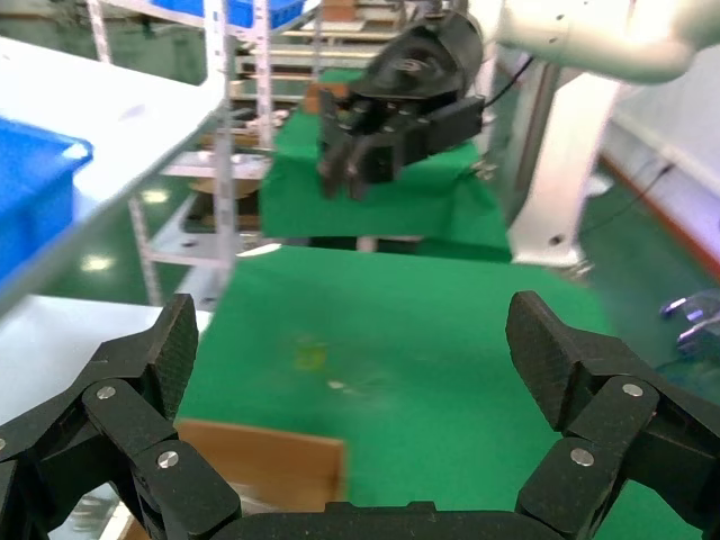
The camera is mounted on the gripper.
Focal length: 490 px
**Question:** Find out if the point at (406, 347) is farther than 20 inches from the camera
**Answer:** Yep.

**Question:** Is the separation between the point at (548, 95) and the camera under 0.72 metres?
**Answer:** Nope.

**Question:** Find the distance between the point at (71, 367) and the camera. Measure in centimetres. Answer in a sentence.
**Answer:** Looking through the camera, the point at (71, 367) is about 74.7 centimetres away.

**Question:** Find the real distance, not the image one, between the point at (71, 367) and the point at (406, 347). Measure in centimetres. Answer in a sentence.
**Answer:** Measured in 3D, the distance from the point at (71, 367) to the point at (406, 347) is 53.4 centimetres.

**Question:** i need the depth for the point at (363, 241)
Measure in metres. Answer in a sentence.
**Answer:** From where the picture was taken, the point at (363, 241) is about 1.546 metres away.

